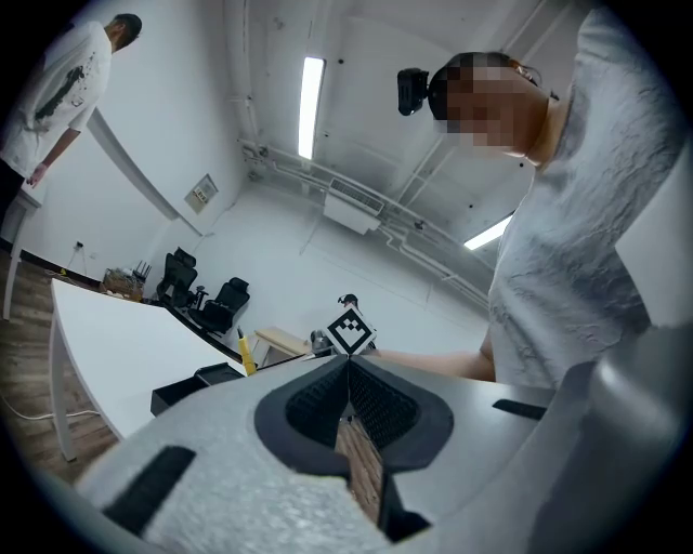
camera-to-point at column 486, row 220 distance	2.30m
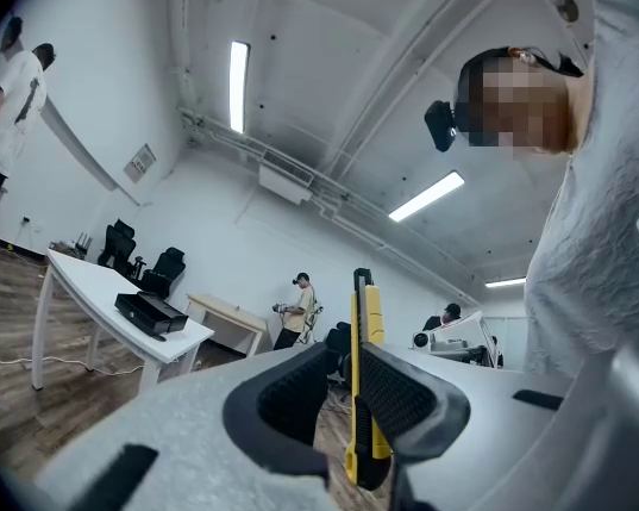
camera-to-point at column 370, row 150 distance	2.51m
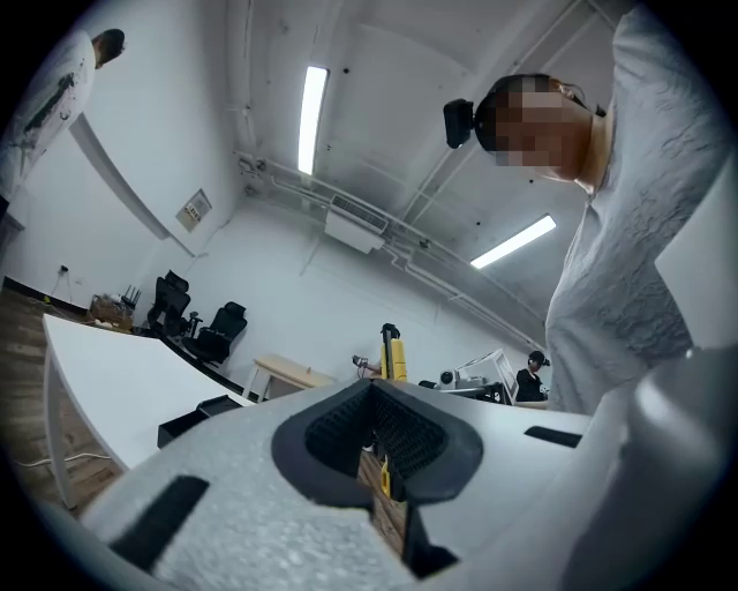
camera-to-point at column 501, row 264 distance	3.06m
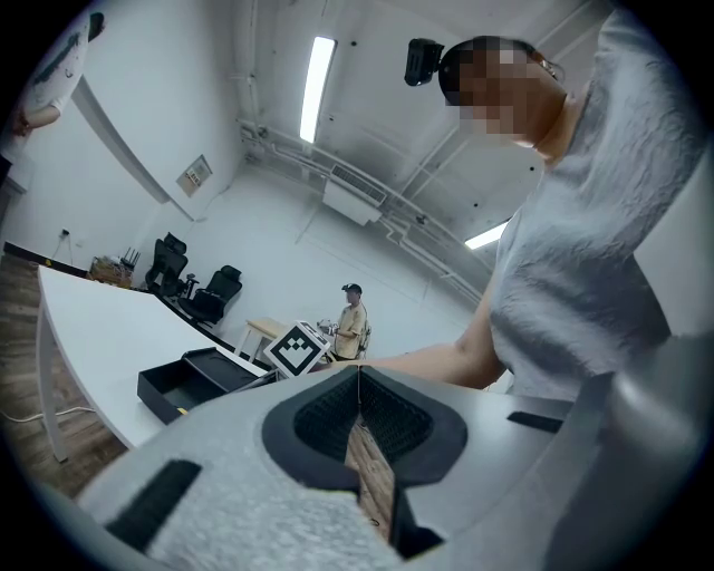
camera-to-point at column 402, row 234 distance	2.72m
